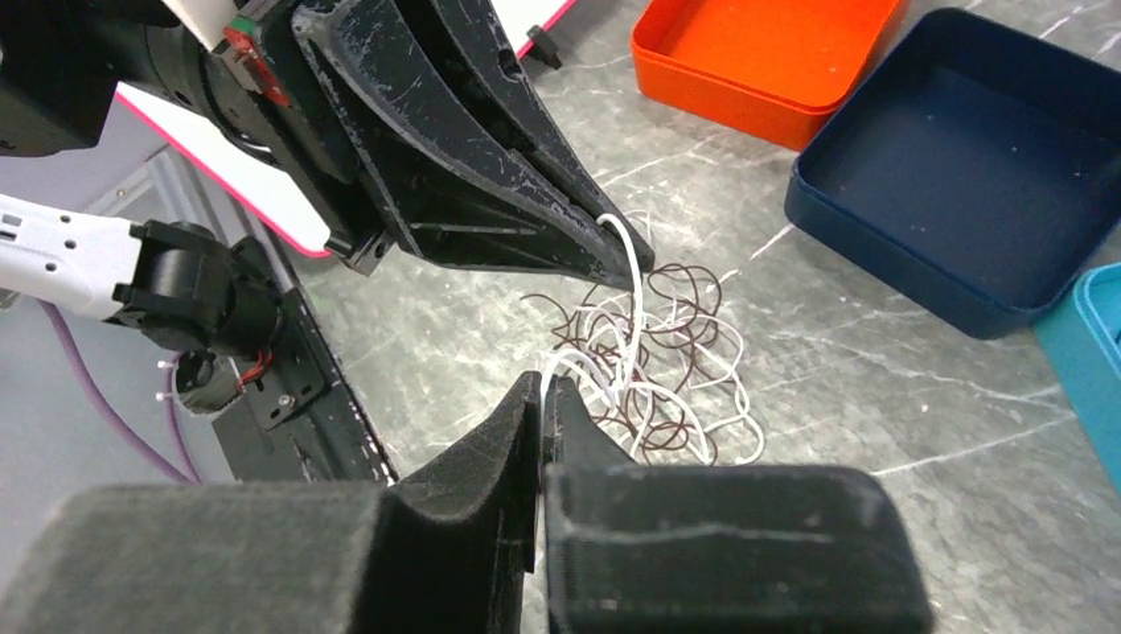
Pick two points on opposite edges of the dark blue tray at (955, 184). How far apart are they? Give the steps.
Actual size: about 19.6 cm
Opposite edges: (896, 286), (1051, 45)
Size in pixels = sqrt((1051 - 896)^2 + (286 - 45)^2) = 287 px
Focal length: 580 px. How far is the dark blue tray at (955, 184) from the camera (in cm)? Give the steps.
Depth = focal length * actual size / size in pixels = 580 * 19.6 / 287 = 39.6 cm
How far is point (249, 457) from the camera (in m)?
0.501
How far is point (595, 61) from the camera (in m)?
0.554
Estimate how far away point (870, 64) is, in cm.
44.3
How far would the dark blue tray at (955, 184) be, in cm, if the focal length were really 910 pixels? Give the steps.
Depth = focal length * actual size / size in pixels = 910 * 19.6 / 287 = 62.1 cm
